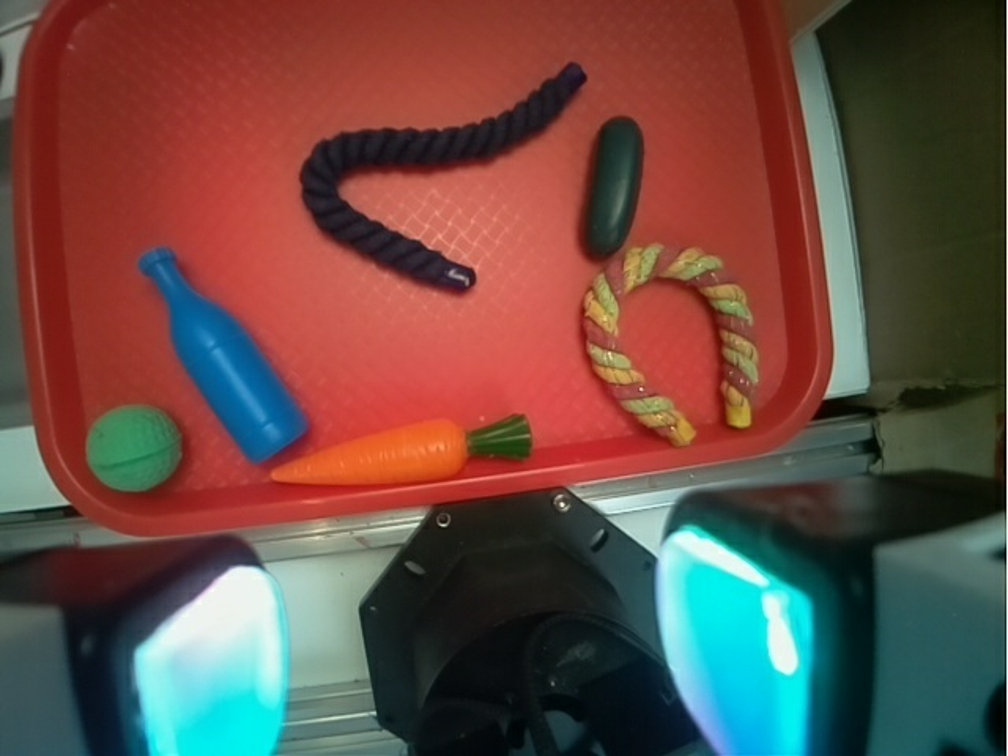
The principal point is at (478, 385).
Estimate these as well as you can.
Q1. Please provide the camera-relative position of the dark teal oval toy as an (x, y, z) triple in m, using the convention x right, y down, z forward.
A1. [0.066, -0.113, 0.235]

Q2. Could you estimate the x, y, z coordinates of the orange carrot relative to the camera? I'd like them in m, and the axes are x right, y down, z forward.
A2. [-0.026, 0.030, 0.231]

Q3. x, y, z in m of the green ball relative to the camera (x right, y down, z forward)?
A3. [-0.152, 0.025, 0.222]

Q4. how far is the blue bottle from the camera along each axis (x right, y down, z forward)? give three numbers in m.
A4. [-0.113, -0.014, 0.221]

